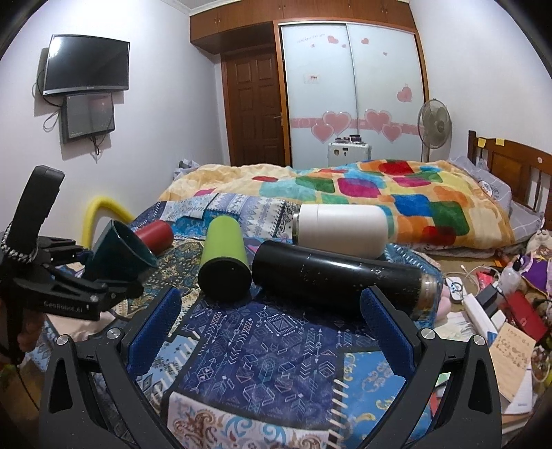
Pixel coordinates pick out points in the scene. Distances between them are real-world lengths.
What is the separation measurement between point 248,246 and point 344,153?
1563 mm

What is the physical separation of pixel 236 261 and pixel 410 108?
7.647 ft

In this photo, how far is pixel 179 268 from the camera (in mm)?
332

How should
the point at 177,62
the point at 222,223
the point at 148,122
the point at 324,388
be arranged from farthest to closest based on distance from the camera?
the point at 177,62 > the point at 148,122 > the point at 222,223 > the point at 324,388

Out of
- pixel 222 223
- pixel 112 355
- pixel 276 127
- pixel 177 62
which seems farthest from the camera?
pixel 276 127

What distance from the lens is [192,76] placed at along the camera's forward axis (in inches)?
74.46

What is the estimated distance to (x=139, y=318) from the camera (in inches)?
2.93

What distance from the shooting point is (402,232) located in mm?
556

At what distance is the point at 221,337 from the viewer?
0.199 m

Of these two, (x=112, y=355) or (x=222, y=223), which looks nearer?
(x=112, y=355)

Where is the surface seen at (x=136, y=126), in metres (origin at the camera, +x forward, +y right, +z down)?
(1.296, -1.051, -0.805)

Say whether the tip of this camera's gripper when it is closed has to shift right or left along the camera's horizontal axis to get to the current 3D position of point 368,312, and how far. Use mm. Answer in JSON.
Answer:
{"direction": "right", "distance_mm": 51}

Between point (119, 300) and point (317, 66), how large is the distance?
7.639 feet

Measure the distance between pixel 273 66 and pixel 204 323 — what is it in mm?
2969

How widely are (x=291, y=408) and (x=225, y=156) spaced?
3.084m

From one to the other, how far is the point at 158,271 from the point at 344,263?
29.5 centimetres

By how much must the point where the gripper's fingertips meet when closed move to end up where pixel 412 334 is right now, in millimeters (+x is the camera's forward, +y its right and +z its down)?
(-66, 55, 5)

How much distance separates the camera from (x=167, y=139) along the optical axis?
169.3 cm

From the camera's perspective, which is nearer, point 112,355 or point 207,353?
point 112,355

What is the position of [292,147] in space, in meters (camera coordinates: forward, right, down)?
(2.088, 0.230, -0.846)

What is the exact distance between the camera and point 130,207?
1.350 metres

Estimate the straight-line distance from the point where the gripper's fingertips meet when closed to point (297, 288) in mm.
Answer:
101

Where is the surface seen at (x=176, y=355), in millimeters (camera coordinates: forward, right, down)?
(176, -96, 129)

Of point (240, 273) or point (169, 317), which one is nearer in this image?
point (169, 317)

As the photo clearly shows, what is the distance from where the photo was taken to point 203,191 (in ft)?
2.492

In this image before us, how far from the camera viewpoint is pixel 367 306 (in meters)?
0.101

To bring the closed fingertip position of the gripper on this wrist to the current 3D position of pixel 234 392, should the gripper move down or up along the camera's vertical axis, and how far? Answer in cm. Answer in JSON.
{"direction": "down", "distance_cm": 10.1}
